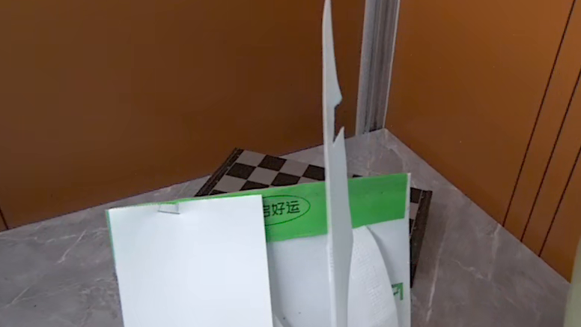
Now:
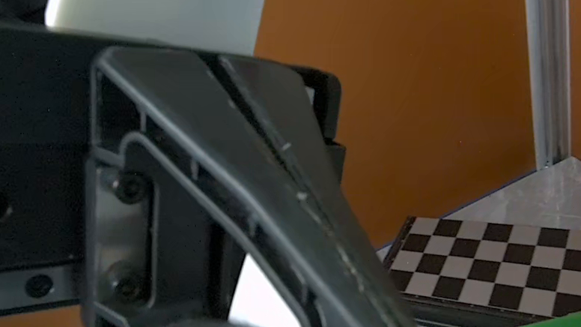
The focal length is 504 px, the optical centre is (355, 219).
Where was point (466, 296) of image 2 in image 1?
hidden
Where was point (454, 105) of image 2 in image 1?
[292, 55]
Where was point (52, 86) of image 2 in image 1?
moved
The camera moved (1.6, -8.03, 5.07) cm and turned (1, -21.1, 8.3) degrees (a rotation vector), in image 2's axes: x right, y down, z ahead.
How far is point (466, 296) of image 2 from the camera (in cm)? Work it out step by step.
Same point in image 1: hidden, so can't triangulate
Depth by eye ≈ 61.6 cm
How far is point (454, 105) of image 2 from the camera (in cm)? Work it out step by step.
Same point in image 1: (292, 55)
Lens distortion: small, but non-square pixels can throw off triangulation
Depth by eye ≈ 77.4 cm
